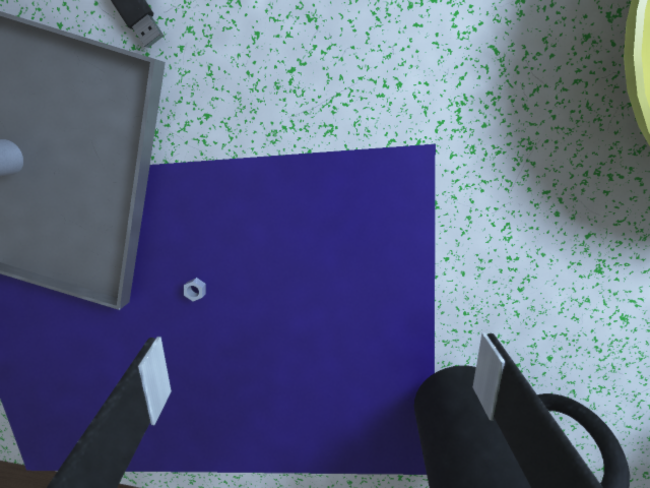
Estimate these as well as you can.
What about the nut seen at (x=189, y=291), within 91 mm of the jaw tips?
no
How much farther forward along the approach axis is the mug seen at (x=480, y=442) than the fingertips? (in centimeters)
4.2
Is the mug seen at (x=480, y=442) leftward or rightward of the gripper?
right
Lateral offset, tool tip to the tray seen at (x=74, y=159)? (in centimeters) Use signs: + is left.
+15.6
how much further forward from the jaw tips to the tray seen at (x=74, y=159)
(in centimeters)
14.2
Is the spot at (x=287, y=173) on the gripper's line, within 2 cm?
no
